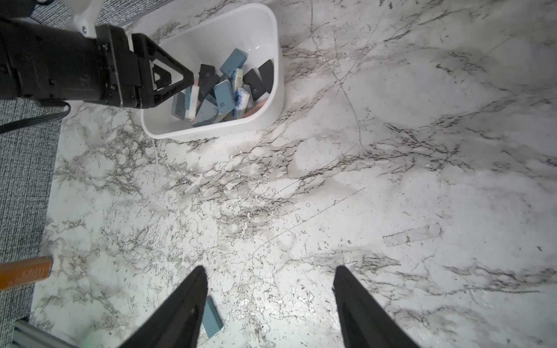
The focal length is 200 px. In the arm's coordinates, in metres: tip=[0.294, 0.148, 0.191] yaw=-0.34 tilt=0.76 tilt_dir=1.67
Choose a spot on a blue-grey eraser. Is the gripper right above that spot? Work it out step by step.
Blue-grey eraser: at (211, 320)
Going straight down, the gripper lands at: (322, 238)
Gap right in the image ≈ -0.164 m
Gap up in the image ≈ -0.117 m
Image right, in the arm's axes = (cos(yaw), sin(yaw)) = (cos(-0.34), sin(-0.34)) = (0.943, -0.333)
Image up, in the arm's axes = (-sin(yaw), cos(yaw)) = (0.333, 0.943)
Move = gap right * image right + gap up * image up = -0.164 * (0.943, -0.333) + (-0.117) * (0.333, 0.943) = (-0.194, -0.056) m
New position = tip + move = (0.294, 0.148) + (-0.194, -0.056) = (0.100, 0.092) m
Distance to move = sqrt((-0.194)^2 + (-0.056)^2) = 0.202 m
Lined up (within 0.02 m)? 0.202 >= 0.02, so no
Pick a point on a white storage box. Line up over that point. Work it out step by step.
White storage box: at (244, 29)
Going straight down, the gripper lands at: (322, 238)
Gap right in the image ≈ -0.101 m
Gap up in the image ≈ 0.295 m
Image right, in the arm's axes = (cos(yaw), sin(yaw)) = (cos(-0.34), sin(-0.34)) = (0.943, -0.333)
Image up, in the arm's axes = (-sin(yaw), cos(yaw)) = (0.333, 0.943)
Move = gap right * image right + gap up * image up = -0.101 * (0.943, -0.333) + 0.295 * (0.333, 0.943) = (0.003, 0.312) m
New position = tip + move = (0.294, 0.148) + (0.003, 0.312) = (0.297, 0.460) m
Distance to move = sqrt(0.003^2 + 0.312^2) = 0.312 m
Lined up already (within 0.02 m)? 0.312 >= 0.02, so no
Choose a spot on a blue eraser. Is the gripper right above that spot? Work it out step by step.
Blue eraser: at (235, 62)
Going straight down, the gripper lands at: (322, 238)
Gap right in the image ≈ -0.131 m
Gap up in the image ≈ 0.265 m
Image right, in the arm's axes = (cos(yaw), sin(yaw)) = (cos(-0.34), sin(-0.34)) = (0.943, -0.333)
Image up, in the arm's axes = (-sin(yaw), cos(yaw)) = (0.333, 0.943)
Move = gap right * image right + gap up * image up = -0.131 * (0.943, -0.333) + 0.265 * (0.333, 0.943) = (-0.035, 0.294) m
New position = tip + move = (0.294, 0.148) + (-0.035, 0.294) = (0.259, 0.442) m
Distance to move = sqrt((-0.035)^2 + 0.294^2) = 0.296 m
Lined up (within 0.02 m)? 0.296 >= 0.02, so no
